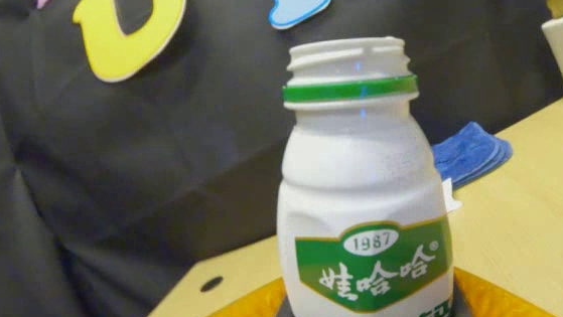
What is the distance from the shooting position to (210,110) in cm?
58.9

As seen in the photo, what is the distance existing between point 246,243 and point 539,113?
641mm

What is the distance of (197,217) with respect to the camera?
0.665 m

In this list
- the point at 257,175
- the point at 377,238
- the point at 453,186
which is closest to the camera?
the point at 377,238

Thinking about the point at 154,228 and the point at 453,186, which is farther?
the point at 154,228

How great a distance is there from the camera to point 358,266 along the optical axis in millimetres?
80

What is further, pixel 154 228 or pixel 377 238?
pixel 154 228

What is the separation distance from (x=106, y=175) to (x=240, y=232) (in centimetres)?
37.0

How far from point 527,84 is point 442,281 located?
0.541 meters

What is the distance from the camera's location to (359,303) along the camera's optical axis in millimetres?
83

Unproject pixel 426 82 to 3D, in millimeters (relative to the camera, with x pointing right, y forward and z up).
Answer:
(238, 483, 146)

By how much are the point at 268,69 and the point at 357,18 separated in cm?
18.2

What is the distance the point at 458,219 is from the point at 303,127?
0.311 metres

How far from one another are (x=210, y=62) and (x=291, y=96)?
0.531m

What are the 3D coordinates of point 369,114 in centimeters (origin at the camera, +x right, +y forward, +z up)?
(2.2, 7.9, 1.3)

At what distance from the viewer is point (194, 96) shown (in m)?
0.593

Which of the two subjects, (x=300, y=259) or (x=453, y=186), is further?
(x=453, y=186)

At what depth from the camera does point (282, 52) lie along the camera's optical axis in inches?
20.76

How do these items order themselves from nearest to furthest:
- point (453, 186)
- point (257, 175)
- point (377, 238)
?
point (377, 238) → point (453, 186) → point (257, 175)

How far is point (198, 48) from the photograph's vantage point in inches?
22.35

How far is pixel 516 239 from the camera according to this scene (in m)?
0.229

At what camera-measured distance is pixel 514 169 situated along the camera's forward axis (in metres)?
0.337

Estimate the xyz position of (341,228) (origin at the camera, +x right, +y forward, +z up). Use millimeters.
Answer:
(15, 80, -21)
